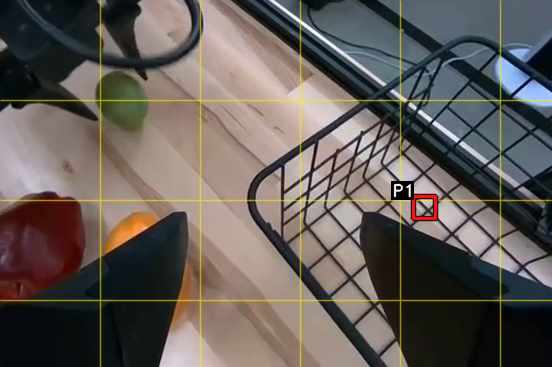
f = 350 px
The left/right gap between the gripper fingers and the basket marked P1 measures 0.152 metres to the right.
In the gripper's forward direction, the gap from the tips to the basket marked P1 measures 0.197 metres.
